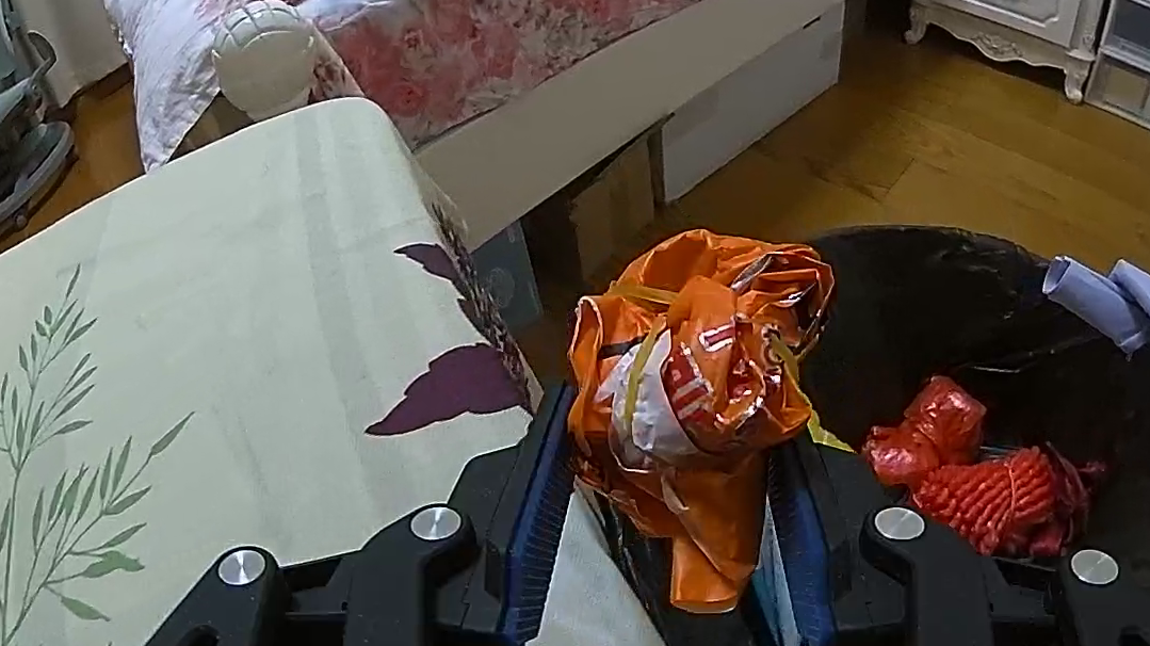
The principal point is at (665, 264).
Assuming the axes x right, y down, z forward, what is the location of the orange wrapper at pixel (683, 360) in cm relative to the camera?
Answer: (0.2, 1.6, 8.8)
